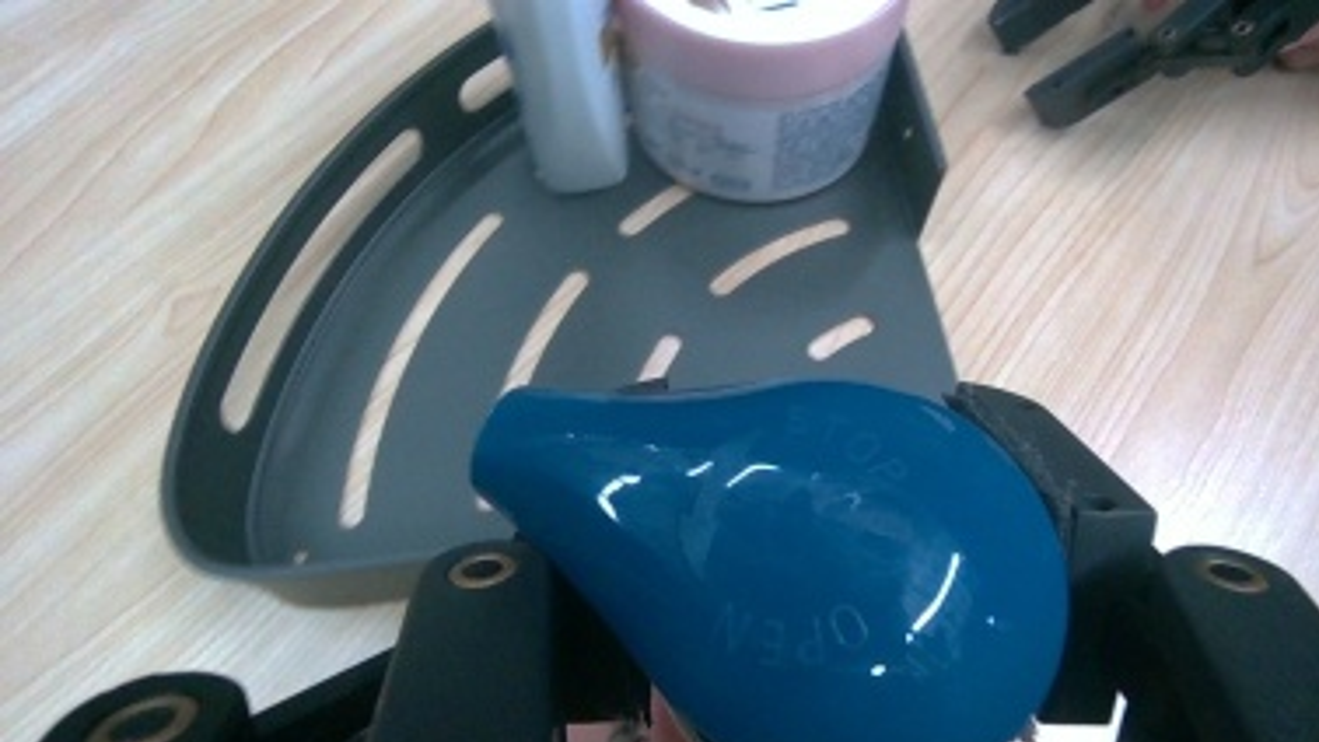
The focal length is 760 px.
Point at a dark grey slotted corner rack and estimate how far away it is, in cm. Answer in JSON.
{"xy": [253, 481], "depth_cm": 22.3}
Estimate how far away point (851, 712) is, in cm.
6.8
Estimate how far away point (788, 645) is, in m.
0.070
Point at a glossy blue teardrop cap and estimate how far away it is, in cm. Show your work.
Location: (795, 530)
Edges: (645, 665), (944, 406)
Size in pixels = √((944 - 645)² + (665 - 406)²) = 396 px
Physical size ≈ 4.1 cm
Depth = focal length × physical size / size in pixels = 760 × 4.1 / 396 = 7.9 cm
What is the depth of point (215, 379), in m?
0.205
